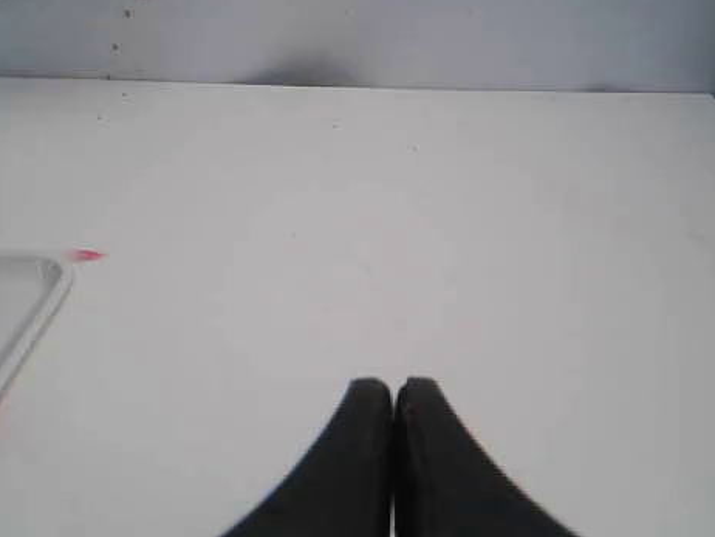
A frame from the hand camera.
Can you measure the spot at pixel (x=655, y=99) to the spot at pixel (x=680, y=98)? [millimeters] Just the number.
25
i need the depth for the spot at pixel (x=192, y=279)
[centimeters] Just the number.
46
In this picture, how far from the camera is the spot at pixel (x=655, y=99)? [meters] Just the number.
0.70
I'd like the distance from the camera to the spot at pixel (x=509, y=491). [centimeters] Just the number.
8
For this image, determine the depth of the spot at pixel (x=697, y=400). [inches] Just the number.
15
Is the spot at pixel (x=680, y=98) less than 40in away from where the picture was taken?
Yep
